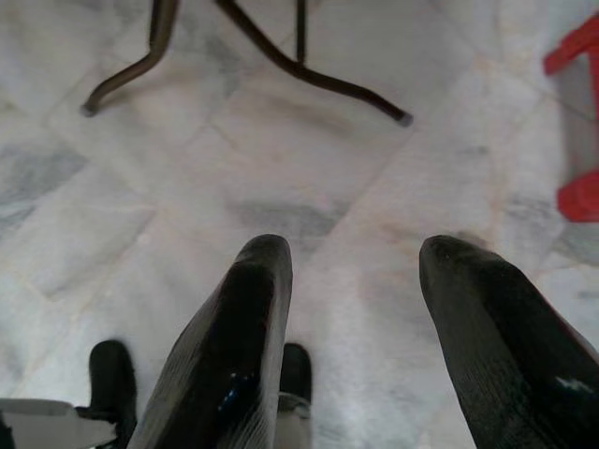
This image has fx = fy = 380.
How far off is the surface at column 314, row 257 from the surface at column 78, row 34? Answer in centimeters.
Best guess: 75.2 cm.
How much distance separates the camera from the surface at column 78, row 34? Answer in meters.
That's 0.859 m.
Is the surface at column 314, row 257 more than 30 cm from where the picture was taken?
Yes.
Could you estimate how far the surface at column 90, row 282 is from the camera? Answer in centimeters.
The depth is 67.6 cm.
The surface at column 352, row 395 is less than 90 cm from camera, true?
Yes.
